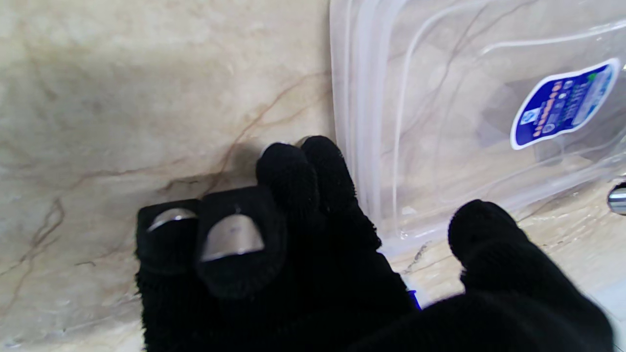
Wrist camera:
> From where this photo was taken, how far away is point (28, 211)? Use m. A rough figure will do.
~0.09 m
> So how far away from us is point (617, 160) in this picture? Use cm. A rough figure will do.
~20 cm
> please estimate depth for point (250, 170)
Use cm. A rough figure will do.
~11 cm
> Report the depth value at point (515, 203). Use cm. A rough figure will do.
~19 cm
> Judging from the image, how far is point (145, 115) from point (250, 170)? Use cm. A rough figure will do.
~4 cm
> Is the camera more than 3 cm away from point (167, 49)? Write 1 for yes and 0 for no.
1
